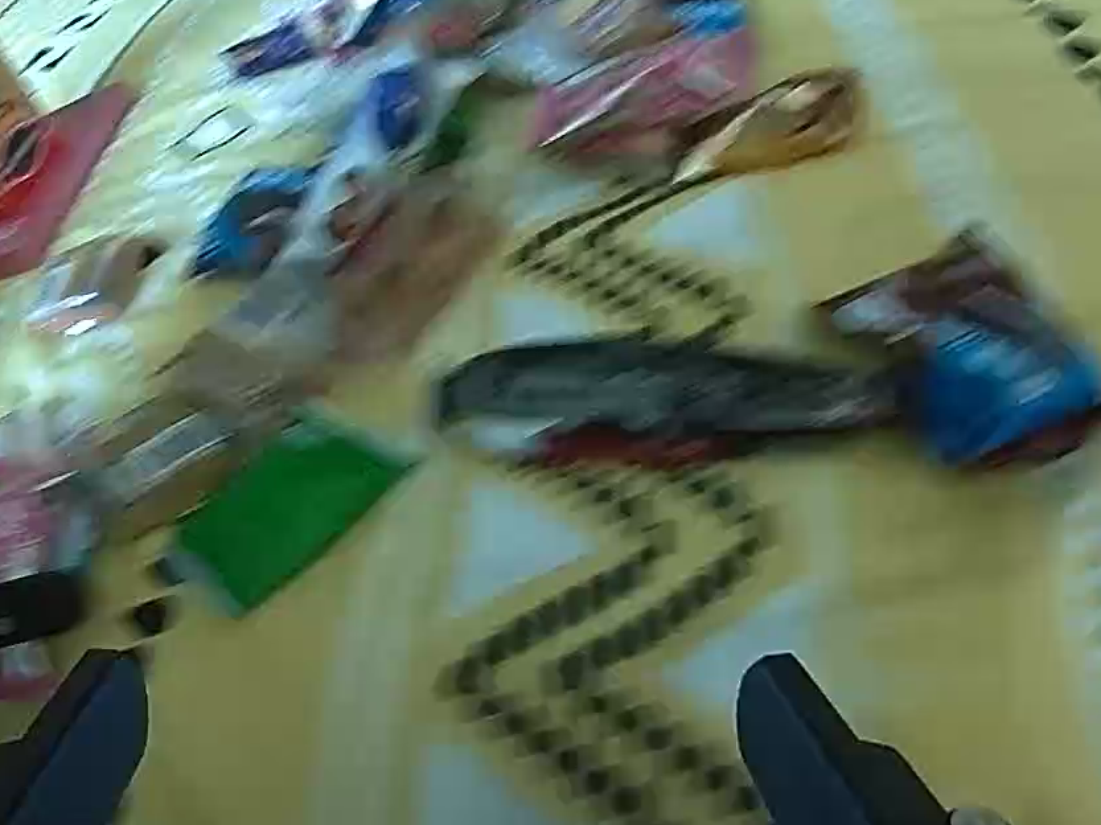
Moving the blue packet at x=994, y=368 toward the green packet at x=294, y=513: is that a move to the left or to the right in this view?
left
Quick one: is the green packet at x=294, y=513 farther from the lens than the blue packet at x=994, y=368, or closer?
farther
To be placed on the green packet at x=294, y=513, does the blue packet at x=994, y=368 have to go down or up in the frame?
down
